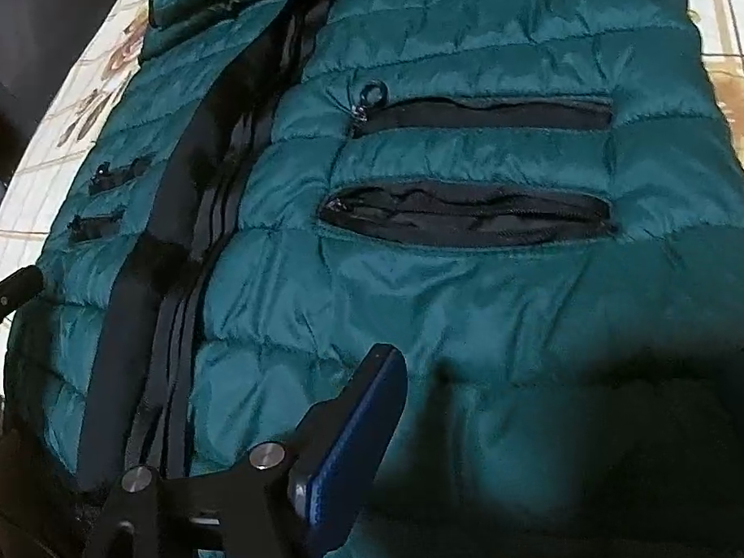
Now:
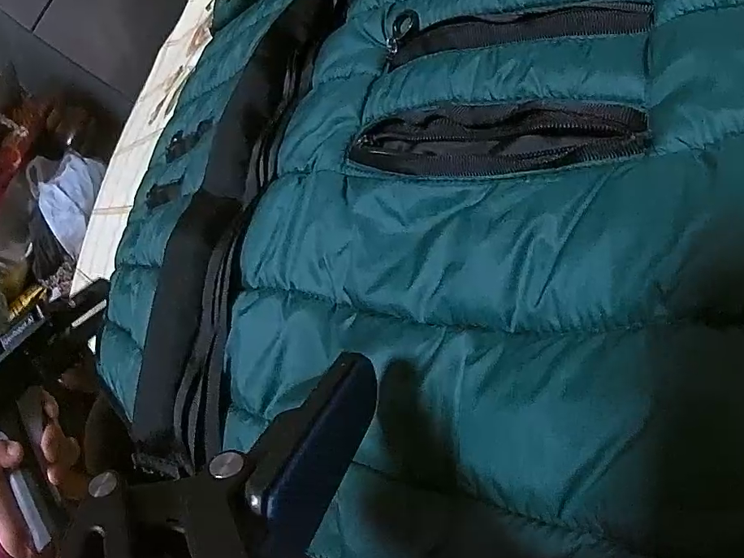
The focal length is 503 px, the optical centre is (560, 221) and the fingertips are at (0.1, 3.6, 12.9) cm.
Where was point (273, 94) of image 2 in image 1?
[221, 142]
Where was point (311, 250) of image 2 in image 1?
[288, 306]
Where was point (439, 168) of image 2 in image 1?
[422, 238]
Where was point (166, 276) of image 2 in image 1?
[112, 320]
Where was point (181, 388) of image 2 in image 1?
[132, 437]
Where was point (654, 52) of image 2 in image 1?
[617, 152]
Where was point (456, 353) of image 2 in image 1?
[463, 404]
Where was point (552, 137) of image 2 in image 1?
[528, 219]
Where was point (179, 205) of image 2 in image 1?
[121, 245]
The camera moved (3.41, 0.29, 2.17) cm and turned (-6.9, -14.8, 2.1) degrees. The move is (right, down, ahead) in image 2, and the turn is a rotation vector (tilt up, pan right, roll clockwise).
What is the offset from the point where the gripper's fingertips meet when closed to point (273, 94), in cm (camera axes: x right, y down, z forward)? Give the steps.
In image 1: (221, 142)
Lens distortion: too large to triangulate
Estimated depth: about 23.2 cm
Right of the camera: about -15.4 cm
Down from the camera: about -6.8 cm
From the fingertips = (right, down, depth) - fingertips = (-15.4, -6.8, 23.2) - (0.1, 3.6, 12.9) = (-15.5, -10.4, 10.3) cm
Is that point where the fingertips would close? no
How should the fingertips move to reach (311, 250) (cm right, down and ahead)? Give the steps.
In image 1: (288, 306)
Lens distortion: large, but it has little effect on this depth
Corrected for the turn = (288, 306) rotated by (6.9, 14.8, -2.1) degrees = (442, 246)
Parallax in x = 442 - 311 = 131 px
Pixels from centre = 442 - 560 = -118 px
Depth = (focal length * move right - pixels from centre * move ahead) / parallax = (503 * 3.41 - (-118) * 2.17) / 131 = (1715.23 - (-256.06)) / 131 = 1971.29 / 131 = 15.0 cm
Right of the camera: about -8.1 cm
Down from the camera: about 0.9 cm
From the fingertips = (right, down, depth) - fingertips = (-8.1, 0.9, 15.0) - (0.1, 3.6, 12.9) = (-8.2, -2.7, 2.1) cm
Is that point where the fingertips would close? no
